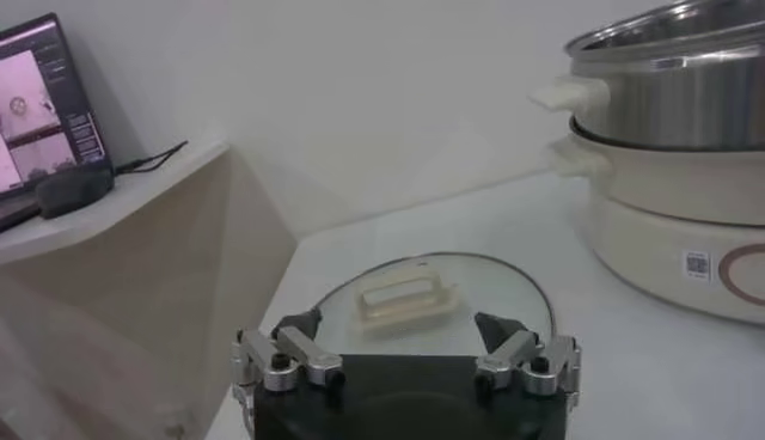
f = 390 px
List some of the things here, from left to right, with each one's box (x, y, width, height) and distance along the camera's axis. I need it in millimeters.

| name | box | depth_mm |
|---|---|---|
| black laptop | [0, 14, 112, 218] | 649 |
| black cable | [115, 140, 74, 36] | 664 |
| glass pot lid | [314, 252, 241, 104] | 388 |
| stainless steel steamer pot | [532, 0, 233, 152] | 247 |
| white electric cooker | [532, 0, 233, 323] | 272 |

